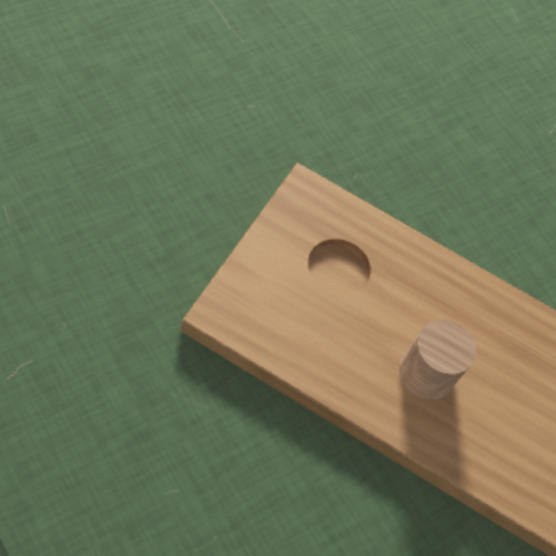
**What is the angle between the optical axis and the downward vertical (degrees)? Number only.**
31

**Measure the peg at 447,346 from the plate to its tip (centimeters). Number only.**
2.2

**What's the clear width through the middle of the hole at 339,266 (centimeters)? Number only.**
2.4

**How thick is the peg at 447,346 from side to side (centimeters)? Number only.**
2.0

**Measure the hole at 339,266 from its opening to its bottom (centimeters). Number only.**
0.4

